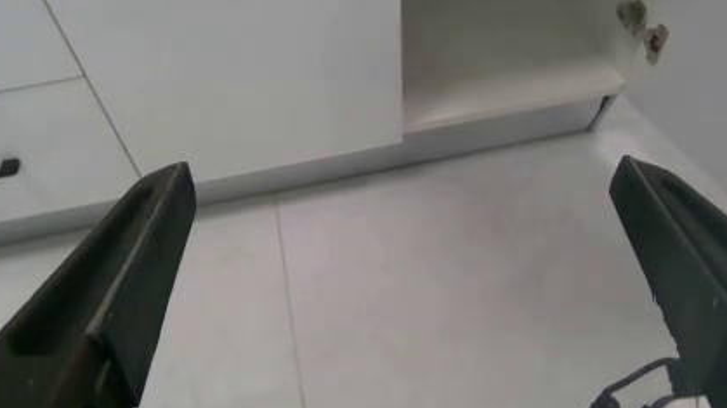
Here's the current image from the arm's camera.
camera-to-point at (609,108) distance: 100.4 centimetres
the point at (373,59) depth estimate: 74.3 centimetres
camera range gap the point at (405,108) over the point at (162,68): 20.7 centimetres
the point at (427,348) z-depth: 76.8 centimetres
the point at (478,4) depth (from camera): 105.1 centimetres
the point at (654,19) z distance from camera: 80.4 centimetres
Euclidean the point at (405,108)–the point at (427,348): 36.3 centimetres
